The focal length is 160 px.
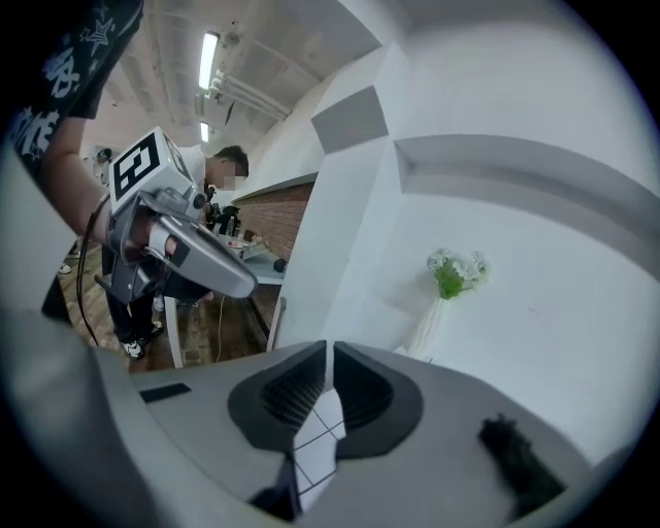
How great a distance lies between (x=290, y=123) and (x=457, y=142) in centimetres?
233.3

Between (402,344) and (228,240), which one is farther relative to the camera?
(228,240)

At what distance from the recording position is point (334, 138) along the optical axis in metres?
0.656

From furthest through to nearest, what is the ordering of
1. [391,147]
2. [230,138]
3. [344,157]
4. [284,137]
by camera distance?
[230,138] > [284,137] > [344,157] > [391,147]

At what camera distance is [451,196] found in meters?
0.474

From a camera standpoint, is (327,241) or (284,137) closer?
(327,241)

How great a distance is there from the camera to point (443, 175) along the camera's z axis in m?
0.494

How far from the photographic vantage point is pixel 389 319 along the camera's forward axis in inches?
23.10

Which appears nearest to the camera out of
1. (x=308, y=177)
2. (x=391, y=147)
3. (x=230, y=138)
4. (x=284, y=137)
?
(x=391, y=147)

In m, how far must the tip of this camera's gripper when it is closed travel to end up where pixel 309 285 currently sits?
0.561

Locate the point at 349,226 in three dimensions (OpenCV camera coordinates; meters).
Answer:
(0.065, -0.130, 0.554)

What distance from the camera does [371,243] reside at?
0.587 m

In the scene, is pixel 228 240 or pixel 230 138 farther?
pixel 230 138

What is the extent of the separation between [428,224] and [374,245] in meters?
0.227

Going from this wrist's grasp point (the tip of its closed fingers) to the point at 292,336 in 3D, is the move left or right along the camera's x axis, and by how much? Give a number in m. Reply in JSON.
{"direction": "left", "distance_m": 0.177}

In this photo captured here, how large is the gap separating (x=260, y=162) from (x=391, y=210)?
8.902ft

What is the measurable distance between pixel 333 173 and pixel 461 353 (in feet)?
2.883

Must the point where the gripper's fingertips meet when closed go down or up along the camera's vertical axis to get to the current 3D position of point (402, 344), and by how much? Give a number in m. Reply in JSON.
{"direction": "down", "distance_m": 0.263}

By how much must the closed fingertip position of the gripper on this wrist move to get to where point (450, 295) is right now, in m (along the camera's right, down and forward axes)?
(0.357, 0.045, 0.282)

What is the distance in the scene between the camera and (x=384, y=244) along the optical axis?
64.4cm

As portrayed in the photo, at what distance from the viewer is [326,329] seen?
57.3 centimetres

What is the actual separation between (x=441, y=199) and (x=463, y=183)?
10.7 cm

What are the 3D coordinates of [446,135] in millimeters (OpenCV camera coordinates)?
(380, -419, 358)

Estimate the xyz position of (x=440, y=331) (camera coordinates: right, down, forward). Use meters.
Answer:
(0.368, 0.233, 0.434)

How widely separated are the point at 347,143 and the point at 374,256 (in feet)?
1.797

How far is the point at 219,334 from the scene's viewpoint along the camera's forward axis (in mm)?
1091

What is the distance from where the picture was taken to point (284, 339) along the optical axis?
28.89 inches
